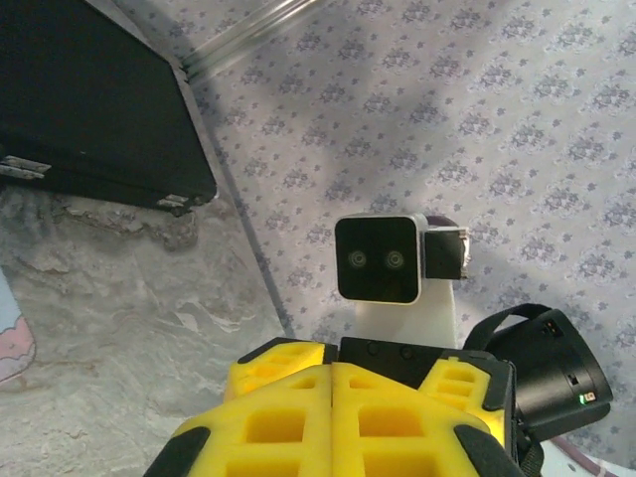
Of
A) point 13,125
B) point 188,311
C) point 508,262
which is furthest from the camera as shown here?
point 508,262

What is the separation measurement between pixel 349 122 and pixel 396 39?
17.0 centimetres

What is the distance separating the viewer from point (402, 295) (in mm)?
181

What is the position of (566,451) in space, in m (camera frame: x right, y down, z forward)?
(0.191, 0.166, 0.301)

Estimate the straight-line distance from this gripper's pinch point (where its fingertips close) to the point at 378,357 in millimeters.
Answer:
90

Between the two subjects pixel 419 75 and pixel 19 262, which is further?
pixel 419 75

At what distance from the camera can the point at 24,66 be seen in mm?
277

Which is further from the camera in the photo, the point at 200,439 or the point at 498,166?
the point at 498,166

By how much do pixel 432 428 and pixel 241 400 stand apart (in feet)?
0.11

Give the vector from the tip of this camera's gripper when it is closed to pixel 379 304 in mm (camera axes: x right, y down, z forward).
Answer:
(28, -1, 108)

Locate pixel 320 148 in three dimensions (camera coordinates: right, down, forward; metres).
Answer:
(-0.005, -0.170, 0.734)

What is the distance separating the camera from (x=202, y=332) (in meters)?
0.45

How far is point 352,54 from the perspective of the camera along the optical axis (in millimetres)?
724

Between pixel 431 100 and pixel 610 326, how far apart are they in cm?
46.2

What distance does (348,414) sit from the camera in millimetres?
66

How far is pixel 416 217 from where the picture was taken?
17.5 centimetres

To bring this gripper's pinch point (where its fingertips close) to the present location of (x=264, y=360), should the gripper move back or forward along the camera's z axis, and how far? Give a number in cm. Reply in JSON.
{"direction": "forward", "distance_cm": 6.0}

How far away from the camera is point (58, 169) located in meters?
0.29

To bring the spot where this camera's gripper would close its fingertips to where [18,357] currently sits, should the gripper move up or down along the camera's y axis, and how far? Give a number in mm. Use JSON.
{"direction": "down", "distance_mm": 22}

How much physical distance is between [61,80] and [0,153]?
8.8 cm

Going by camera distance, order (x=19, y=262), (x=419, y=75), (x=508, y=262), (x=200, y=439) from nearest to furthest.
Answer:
(x=200, y=439) → (x=19, y=262) → (x=508, y=262) → (x=419, y=75)

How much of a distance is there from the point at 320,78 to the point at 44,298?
60.7cm

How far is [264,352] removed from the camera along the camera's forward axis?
6.31 inches

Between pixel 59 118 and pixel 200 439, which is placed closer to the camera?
pixel 200 439

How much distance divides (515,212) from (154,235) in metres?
0.55

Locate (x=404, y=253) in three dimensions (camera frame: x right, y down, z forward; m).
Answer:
(0.037, 0.007, 0.178)

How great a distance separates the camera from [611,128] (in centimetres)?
60.6
